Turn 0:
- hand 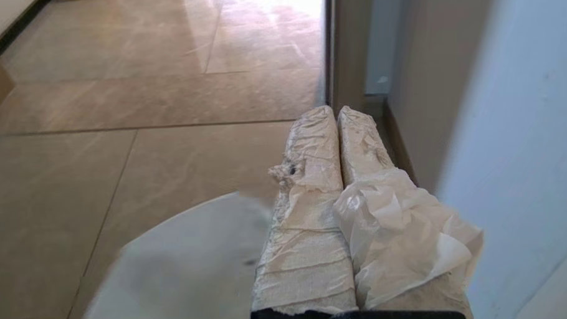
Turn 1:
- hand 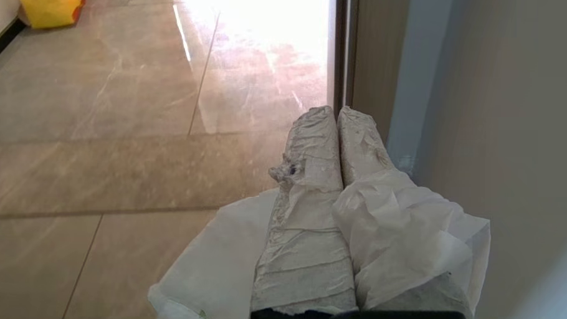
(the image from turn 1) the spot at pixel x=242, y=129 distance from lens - 1116 millimetres.
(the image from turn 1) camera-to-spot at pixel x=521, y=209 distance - 438 millimetres.
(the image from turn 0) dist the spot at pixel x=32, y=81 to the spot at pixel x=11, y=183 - 464 millimetres.
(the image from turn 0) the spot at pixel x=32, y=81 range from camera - 1341 millimetres.
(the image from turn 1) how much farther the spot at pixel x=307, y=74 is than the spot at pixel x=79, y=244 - 388 millimetres.
